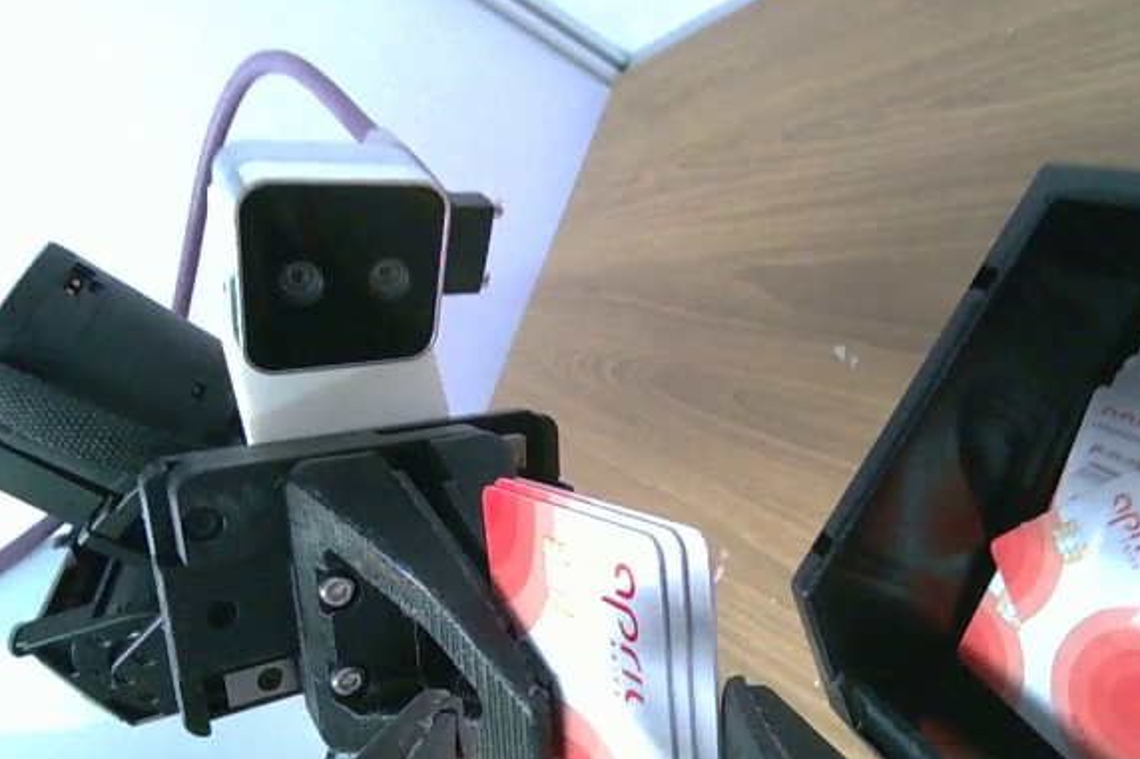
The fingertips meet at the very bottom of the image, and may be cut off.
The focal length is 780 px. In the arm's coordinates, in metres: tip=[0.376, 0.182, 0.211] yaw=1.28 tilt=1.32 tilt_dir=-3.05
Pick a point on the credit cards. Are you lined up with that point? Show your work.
Credit cards: at (620, 668)
Where the gripper would land if lowered straight down: (677, 747)
Error right in the image: about -0.006 m
Error up in the image: about 0.012 m
Image right, in the arm's axes = (cos(yaw), sin(yaw)) = (cos(1.28), sin(1.28)) = (0.287, 0.958)
Image up, in the arm's axes = (-sin(yaw), cos(yaw)) = (-0.958, 0.287)
Move = error right * image right + error up * image up = -0.006 * (0.287, 0.958) + 0.012 * (-0.958, 0.287) = (-0.013, -0.002) m
Goal = tip + move = (0.376, 0.182) + (-0.013, -0.002) = (0.363, 0.180) m
Distance to move = sqrt((-0.013)^2 + (-0.002)^2) = 0.013 m
Lined up (within 0.02 m)? 0.013 < 0.02, so yes
